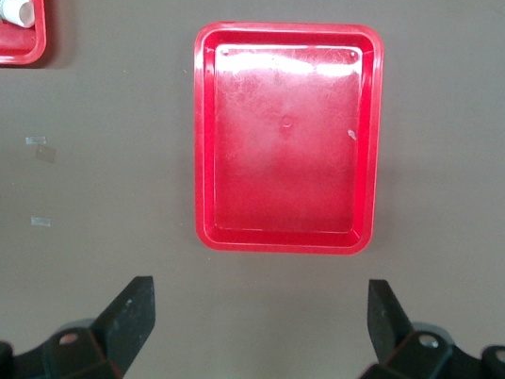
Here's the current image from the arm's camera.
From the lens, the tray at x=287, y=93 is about 0.545 metres away.
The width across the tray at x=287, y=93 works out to 0.263 metres.
